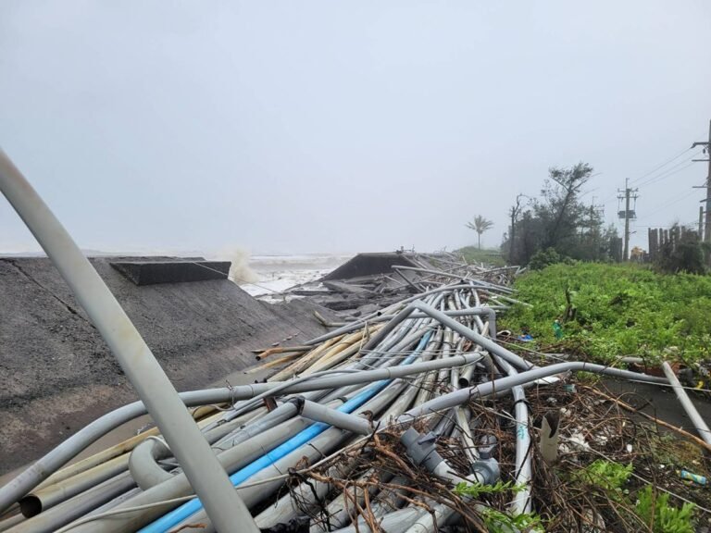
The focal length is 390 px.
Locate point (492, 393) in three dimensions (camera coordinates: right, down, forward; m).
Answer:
(0.78, 0.73, 2.24)

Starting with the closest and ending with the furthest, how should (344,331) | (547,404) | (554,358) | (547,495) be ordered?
(547,495) < (547,404) < (554,358) < (344,331)

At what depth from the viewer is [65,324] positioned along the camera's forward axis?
358 cm

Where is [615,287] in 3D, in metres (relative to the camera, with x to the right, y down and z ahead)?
(5.13, 0.41, 7.70)

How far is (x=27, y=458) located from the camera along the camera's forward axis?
2420mm

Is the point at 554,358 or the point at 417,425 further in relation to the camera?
the point at 554,358

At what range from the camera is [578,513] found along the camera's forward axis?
1542mm

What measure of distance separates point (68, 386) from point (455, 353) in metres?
3.06

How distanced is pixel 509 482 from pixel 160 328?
390 cm

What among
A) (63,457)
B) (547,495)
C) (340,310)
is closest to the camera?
(63,457)

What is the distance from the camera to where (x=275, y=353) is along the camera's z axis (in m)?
4.73

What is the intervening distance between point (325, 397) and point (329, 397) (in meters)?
0.02

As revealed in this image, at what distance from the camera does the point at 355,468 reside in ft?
5.35

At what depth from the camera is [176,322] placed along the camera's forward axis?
4547mm

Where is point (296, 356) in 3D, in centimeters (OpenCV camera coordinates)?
(-68, 104, 448)

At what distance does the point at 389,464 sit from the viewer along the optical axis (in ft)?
5.22

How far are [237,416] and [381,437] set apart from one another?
0.81 meters

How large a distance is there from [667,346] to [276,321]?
496 centimetres

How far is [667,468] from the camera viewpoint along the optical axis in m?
2.08

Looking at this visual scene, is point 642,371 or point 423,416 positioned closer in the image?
point 423,416

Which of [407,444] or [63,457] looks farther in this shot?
[407,444]

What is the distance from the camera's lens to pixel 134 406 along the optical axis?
5.09ft

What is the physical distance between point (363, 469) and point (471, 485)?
45cm
